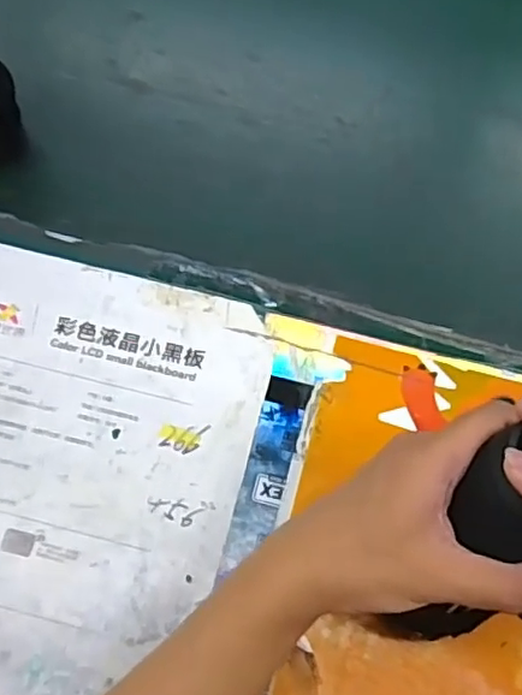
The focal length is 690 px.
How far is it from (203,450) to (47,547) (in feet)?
0.39

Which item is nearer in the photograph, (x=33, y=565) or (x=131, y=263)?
(x=33, y=565)

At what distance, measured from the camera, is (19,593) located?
16.47 inches

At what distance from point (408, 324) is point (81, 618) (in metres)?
0.30

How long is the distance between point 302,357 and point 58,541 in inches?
8.06

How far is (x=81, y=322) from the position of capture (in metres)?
0.49

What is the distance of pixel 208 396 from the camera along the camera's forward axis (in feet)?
1.55

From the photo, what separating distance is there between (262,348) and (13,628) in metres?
0.24

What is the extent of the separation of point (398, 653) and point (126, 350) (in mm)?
270

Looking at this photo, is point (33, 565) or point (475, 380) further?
point (475, 380)

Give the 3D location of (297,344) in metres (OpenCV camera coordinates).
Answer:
(0.026, -0.001, 0.489)

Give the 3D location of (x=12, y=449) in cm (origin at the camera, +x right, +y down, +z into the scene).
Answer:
(-16.6, 6.8, 45.3)

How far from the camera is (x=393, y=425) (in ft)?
1.53

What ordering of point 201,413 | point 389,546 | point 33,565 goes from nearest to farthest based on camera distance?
point 389,546 → point 33,565 → point 201,413

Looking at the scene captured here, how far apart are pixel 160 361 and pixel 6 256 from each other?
14.1 centimetres

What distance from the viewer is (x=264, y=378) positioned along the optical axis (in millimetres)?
479

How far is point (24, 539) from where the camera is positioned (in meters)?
0.43

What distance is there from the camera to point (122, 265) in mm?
509

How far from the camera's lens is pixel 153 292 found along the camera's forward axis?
1.647ft

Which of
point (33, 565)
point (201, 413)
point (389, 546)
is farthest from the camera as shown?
point (201, 413)

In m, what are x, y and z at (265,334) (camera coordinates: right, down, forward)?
(0.003, -0.008, 0.491)

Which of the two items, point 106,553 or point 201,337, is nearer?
point 106,553

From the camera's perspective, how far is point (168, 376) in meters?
0.48
